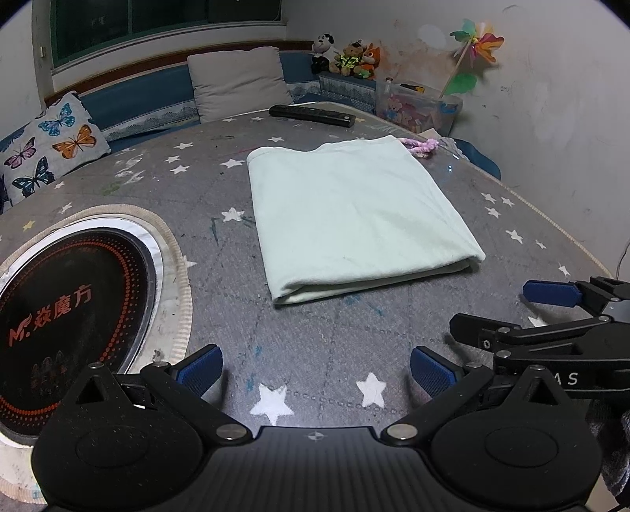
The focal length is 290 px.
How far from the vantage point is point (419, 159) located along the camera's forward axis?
15.58 inches

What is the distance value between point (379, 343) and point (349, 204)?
126 mm

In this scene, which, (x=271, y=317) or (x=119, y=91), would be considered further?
(x=119, y=91)

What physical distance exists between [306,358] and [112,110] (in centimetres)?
178.9

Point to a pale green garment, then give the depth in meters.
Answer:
(354, 214), 0.242 meters

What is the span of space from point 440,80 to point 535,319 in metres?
1.591

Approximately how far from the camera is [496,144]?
117.8 centimetres

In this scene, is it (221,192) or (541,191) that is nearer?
(221,192)

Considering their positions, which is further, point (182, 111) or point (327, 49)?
point (327, 49)

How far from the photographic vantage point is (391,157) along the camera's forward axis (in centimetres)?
31.3

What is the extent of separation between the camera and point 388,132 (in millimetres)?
470

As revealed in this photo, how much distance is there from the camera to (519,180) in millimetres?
1165

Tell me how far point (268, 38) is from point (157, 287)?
2712mm

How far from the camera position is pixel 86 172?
344mm

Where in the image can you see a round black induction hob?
(66, 310)

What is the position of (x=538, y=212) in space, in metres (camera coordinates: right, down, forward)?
(0.321, -0.095, 0.337)

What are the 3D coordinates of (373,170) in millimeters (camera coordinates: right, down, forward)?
(55, -109, 283)

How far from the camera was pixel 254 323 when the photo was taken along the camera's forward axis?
188mm

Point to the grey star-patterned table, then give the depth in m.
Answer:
(315,347), 0.179 m

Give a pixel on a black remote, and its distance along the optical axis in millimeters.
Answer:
(310, 115), 473 millimeters

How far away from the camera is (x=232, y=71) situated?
1.335 meters
